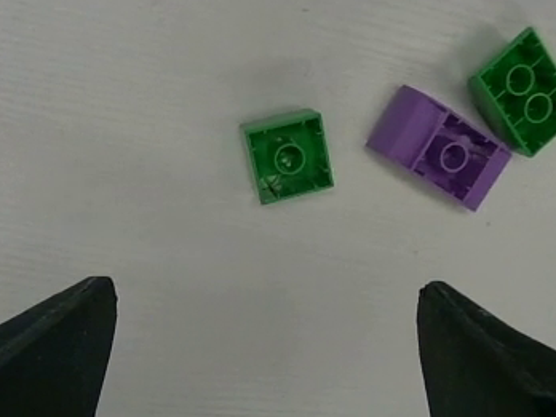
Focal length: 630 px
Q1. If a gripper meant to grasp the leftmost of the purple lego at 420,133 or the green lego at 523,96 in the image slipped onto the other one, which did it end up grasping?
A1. The green lego

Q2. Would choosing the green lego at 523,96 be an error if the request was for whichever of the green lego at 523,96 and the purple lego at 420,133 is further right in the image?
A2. No

